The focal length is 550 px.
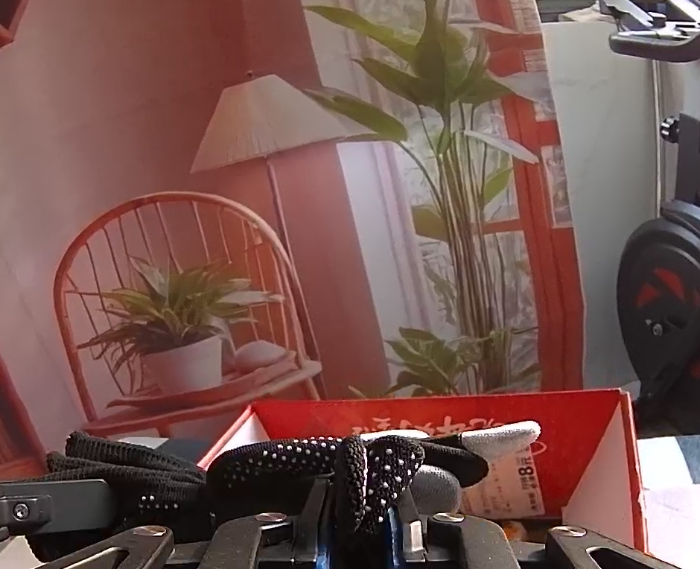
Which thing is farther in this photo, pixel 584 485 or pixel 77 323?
pixel 77 323

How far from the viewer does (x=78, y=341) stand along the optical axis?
85.6cm

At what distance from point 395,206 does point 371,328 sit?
0.21 meters

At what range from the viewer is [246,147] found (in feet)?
2.73

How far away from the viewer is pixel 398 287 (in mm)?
926

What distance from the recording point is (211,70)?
79.2cm

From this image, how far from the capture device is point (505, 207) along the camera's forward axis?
91.5 cm

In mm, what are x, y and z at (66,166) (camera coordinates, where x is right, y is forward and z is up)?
(-444, 787, 199)

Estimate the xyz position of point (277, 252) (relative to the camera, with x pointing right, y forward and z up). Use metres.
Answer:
(-0.115, 0.882, 0.052)

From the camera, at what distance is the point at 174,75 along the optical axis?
0.79 meters

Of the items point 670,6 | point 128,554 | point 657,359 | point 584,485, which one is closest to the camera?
point 128,554

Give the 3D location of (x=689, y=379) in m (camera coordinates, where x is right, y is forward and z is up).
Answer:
(0.728, 1.022, -0.181)

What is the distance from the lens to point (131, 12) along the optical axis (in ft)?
2.45

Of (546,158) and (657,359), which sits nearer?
(546,158)

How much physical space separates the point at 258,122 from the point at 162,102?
0.500 ft

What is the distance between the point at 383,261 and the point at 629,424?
0.62 metres

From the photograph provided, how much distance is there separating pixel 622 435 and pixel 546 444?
7.3 centimetres

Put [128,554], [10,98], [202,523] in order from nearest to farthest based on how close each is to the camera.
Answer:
1. [128,554]
2. [202,523]
3. [10,98]

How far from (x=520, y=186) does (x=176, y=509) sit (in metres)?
0.85

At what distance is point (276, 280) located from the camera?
895 millimetres

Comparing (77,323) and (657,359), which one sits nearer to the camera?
(77,323)

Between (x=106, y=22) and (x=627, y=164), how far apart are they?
3.933ft

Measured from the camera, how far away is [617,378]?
4.459 feet
